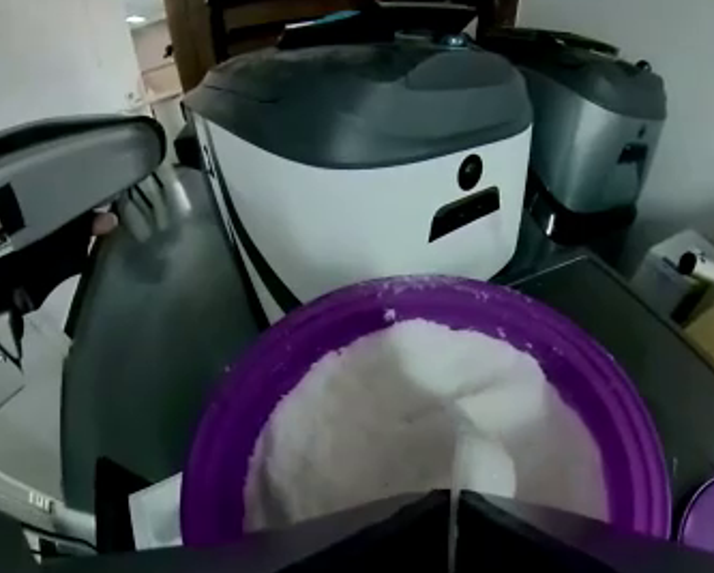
Input: How far back from the lens is the scoop @ x=464, y=464?
Output: Its depth is about 10.5 cm.
Input: Range to the point at x=417, y=256?
Output: I'd estimate 47.6 cm.
Input: Estimate the distance from the camera to the point at x=427, y=149.
Output: Close to 38.8 cm.
Input: Which is further off, the point at x=367, y=86 or the point at x=492, y=415?
Output: The point at x=367, y=86, it's more distant.
Input: What's the depth of the point at x=571, y=288 in this frame?
Output: Somewhere near 34.8 cm.
Input: Distance from camera: which is greater, the point at x=350, y=501 or the point at x=605, y=252?
Output: I'd go with the point at x=605, y=252.
